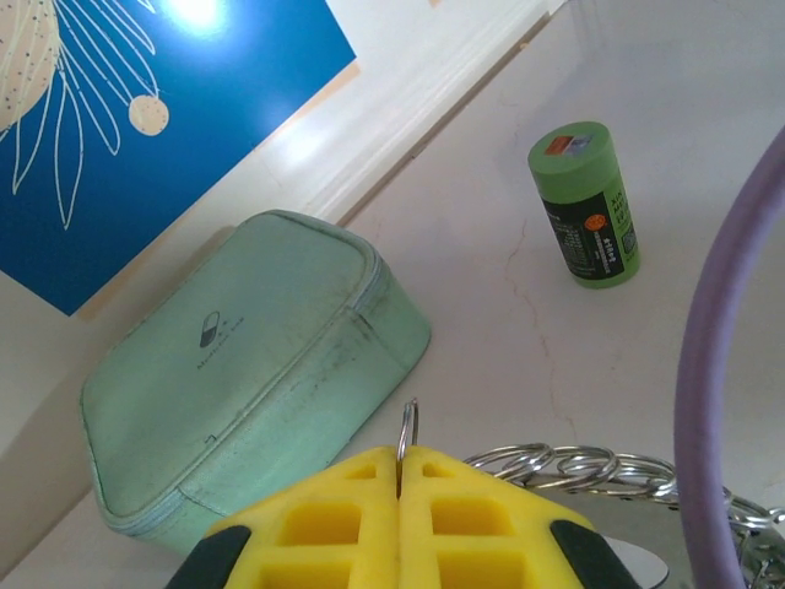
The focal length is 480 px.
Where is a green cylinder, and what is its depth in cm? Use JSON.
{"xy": [573, 165], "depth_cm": 27.9}
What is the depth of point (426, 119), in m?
0.65
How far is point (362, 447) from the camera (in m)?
0.35
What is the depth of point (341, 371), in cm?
33.3
